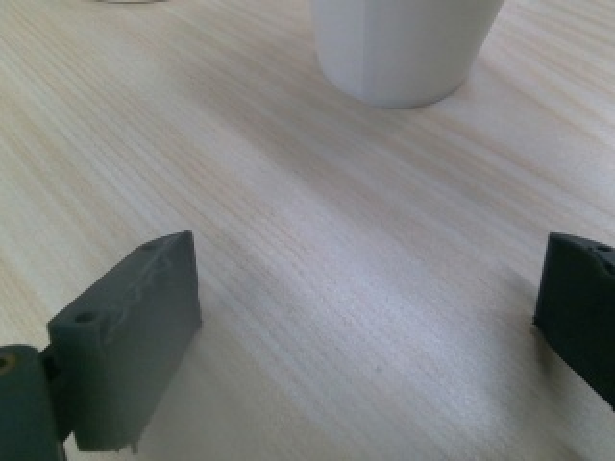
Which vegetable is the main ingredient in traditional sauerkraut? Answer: Cabbage
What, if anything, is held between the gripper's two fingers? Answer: Nothing is held between the gripper's fingers.
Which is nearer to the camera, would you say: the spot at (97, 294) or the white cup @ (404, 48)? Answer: The spot at (97, 294)
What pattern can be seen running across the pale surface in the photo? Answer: Streaky wood grain
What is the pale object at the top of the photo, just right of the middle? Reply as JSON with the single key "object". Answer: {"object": "white cup"}
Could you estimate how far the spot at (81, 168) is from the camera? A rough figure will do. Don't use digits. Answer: One hundred thirty-one millimetres
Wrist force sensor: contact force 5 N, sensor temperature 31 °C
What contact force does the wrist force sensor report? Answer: The wrist force sensor reports a contact force of 5 N.
